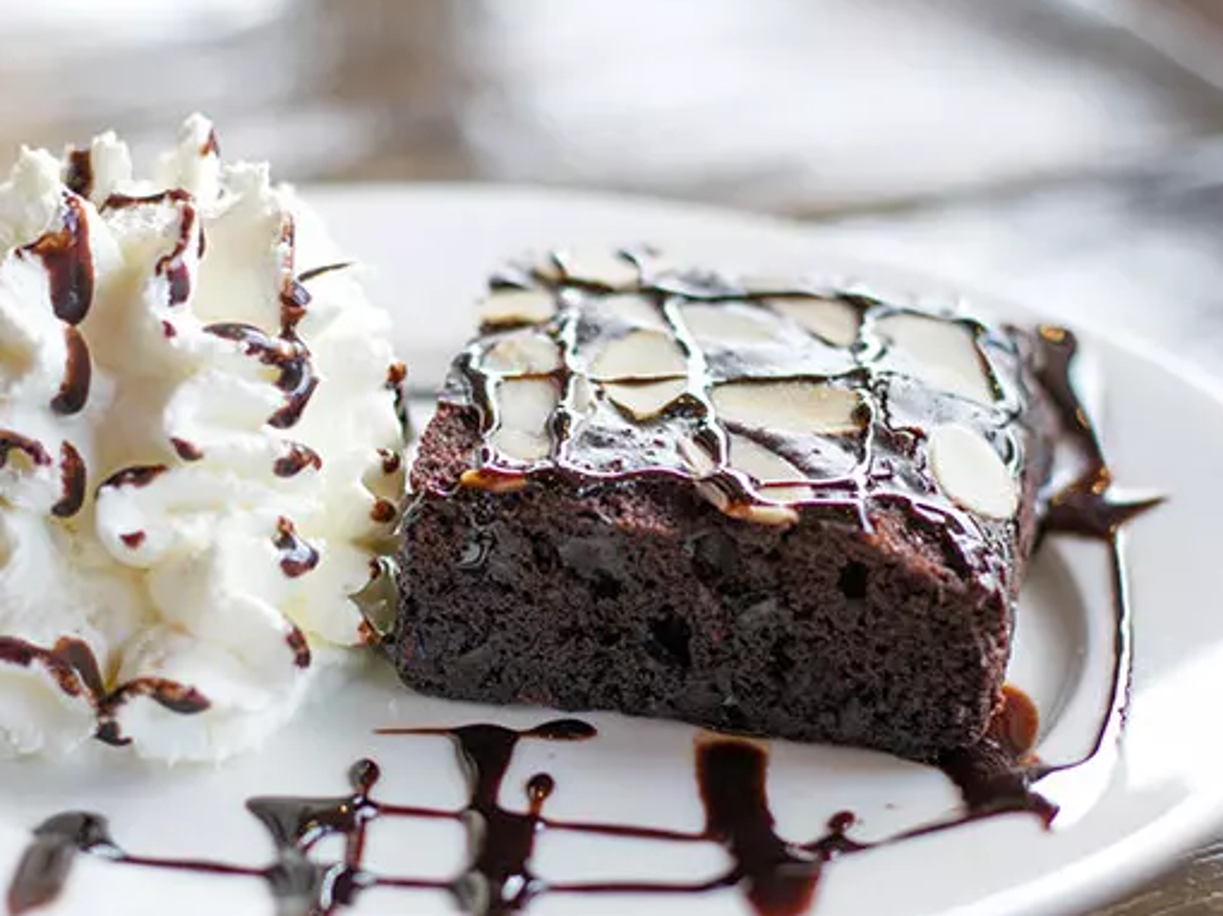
The chocolate brownie at (727, 507): more than 19 cm from the lens or not? Write 1 for yes and 0 for no.
Answer:
1
The spot at (348, 452): more than 45 cm from the lens or not? Write 1 for yes and 0 for no.
Answer:
0
The whipped cream swirl at (118, 459): more than 40 cm from the lens or not? Write 1 for yes and 0 for no.
Answer:
0
The spot at (10, 799): more than 10 cm from the lens or not? Write 1 for yes and 0 for no.
Answer:
1
The spot at (655, 394): more than 24 cm from the lens or not? Write 1 for yes and 0 for no.
Answer:
1
